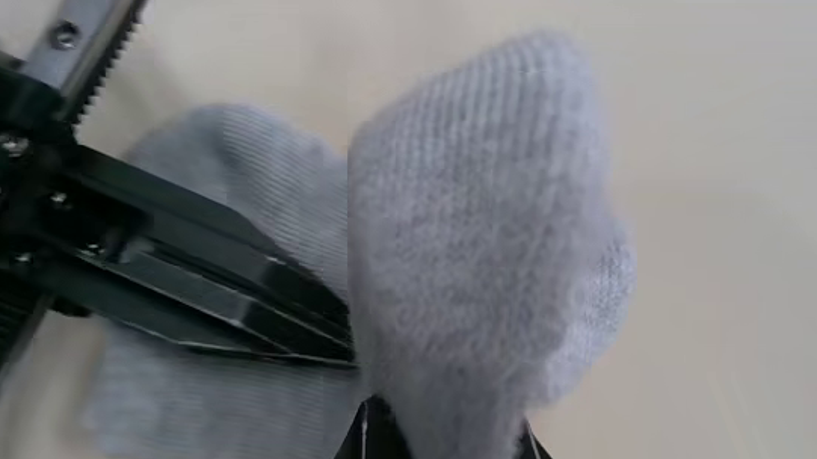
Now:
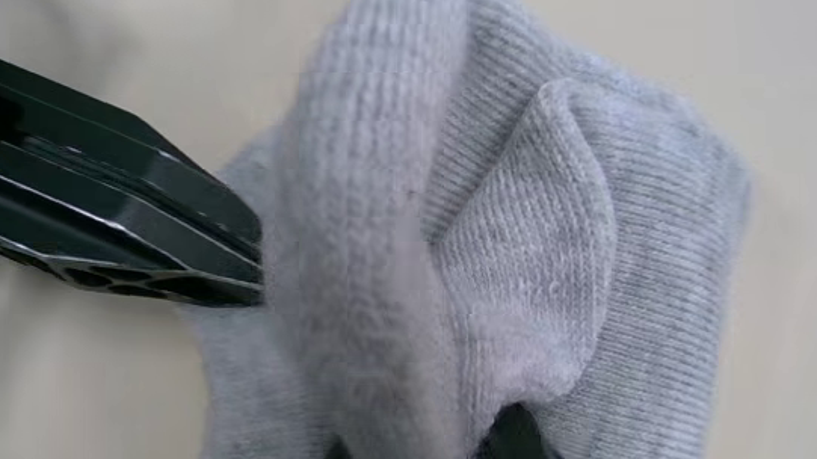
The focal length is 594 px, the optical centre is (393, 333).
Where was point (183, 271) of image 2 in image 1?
moved
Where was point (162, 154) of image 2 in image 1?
moved
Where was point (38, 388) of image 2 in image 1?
out of view
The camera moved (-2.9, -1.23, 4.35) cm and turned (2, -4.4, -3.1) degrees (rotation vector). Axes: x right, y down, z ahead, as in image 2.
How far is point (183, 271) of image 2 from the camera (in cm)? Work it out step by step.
Match in image 1: it moved, so can't triangulate
Depth ≈ 11.2 cm
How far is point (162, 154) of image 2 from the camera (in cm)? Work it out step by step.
Match in image 1: it moved, so can't triangulate
Depth ≈ 11.2 cm
